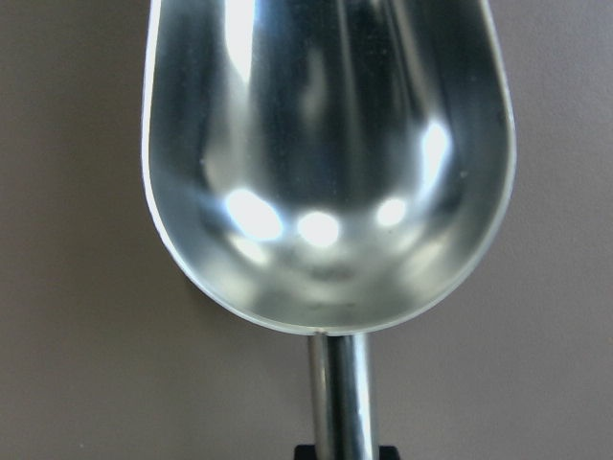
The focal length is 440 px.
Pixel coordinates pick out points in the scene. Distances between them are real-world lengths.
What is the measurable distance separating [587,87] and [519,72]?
25mm

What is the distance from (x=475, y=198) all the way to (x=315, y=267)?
52 millimetres

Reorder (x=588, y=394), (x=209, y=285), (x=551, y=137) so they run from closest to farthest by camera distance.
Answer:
(x=209, y=285) < (x=551, y=137) < (x=588, y=394)

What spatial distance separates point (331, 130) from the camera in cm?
13.5

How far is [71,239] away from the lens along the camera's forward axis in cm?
16.6

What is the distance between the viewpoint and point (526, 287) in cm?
16.9

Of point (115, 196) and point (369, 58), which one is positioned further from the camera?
point (115, 196)

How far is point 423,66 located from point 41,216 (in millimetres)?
144

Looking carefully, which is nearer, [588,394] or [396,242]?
[396,242]

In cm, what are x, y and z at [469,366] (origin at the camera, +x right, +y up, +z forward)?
(6.4, -5.5, 17.6)

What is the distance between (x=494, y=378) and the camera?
0.177m

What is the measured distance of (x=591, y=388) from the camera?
17.8 cm

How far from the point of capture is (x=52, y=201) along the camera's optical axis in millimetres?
163

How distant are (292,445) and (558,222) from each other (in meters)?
0.137

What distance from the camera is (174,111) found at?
12.8 centimetres

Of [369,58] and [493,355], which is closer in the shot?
[369,58]

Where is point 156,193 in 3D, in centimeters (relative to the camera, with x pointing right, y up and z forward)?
(-4.3, 1.0, 12.8)

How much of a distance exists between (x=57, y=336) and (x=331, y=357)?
12.0cm

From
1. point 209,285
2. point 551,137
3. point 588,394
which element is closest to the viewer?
point 209,285

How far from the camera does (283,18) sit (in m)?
0.131

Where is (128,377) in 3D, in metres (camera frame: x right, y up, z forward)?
(-0.072, -0.060, 0.178)

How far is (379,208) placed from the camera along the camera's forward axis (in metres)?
0.133

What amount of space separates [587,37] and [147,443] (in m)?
0.226
